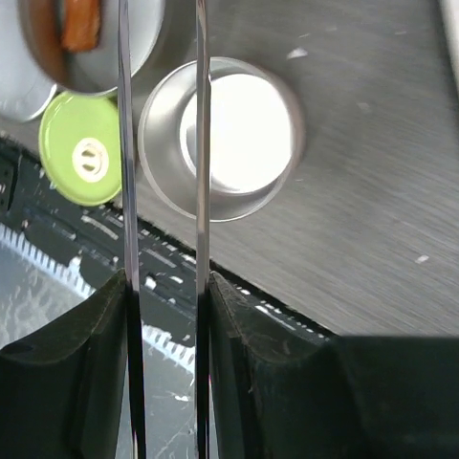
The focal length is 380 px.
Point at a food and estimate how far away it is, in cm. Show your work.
Position in the image: (81, 40)
Opposite edges: (64, 25), (99, 25)
Apparent span = 99 - 64 = 35 px
True span ≈ 3.2 cm
Depth = focal length * true span / apparent span = 380 * 3.2 / 35 = 34.7 cm
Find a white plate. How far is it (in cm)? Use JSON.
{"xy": [8, 76], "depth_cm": 39.0}
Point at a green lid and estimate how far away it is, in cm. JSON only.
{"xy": [79, 150], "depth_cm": 38.2}
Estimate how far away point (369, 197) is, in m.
0.289
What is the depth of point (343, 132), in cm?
28.4
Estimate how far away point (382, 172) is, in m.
0.280
